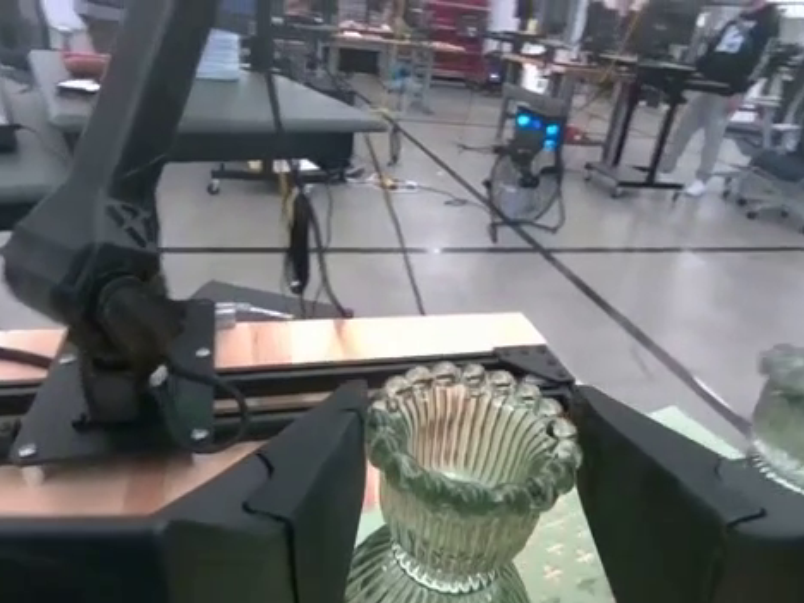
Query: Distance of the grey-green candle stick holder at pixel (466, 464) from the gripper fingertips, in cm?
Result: The straight-line distance between the gripper tips and the grey-green candle stick holder at pixel (466, 464) is 1.6 centimeters.
